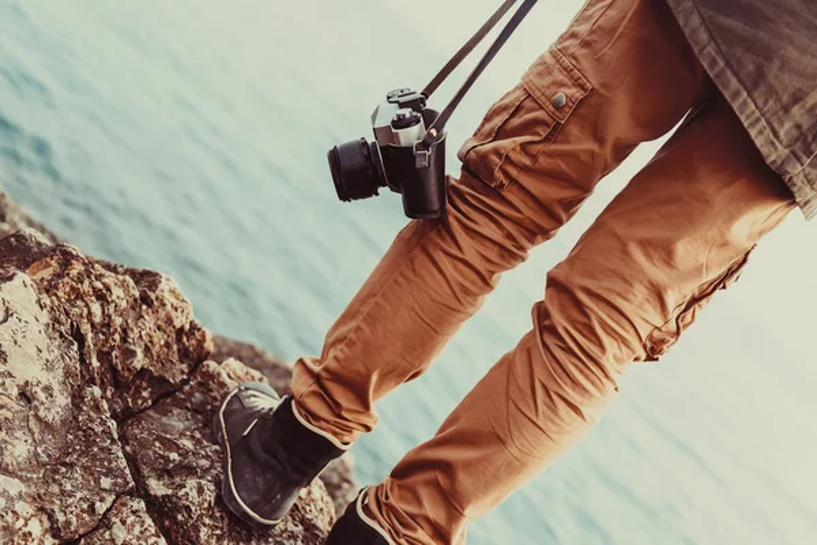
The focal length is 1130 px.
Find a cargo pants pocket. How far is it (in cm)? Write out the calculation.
Pixel: (524, 121)
Opposite edges: (477, 176), (572, 64)
Size in the image = √((572 − 477)² + (176 − 64)²) = 147 px
Real size ≈ 18.1 cm
Distance from the camera = focal length × real size ÷ size in the image = 1130 × 18.1 ÷ 147 = 139.1 cm
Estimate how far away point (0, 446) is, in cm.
137.3
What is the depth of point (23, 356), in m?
1.471
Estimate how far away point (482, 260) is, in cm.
143.9
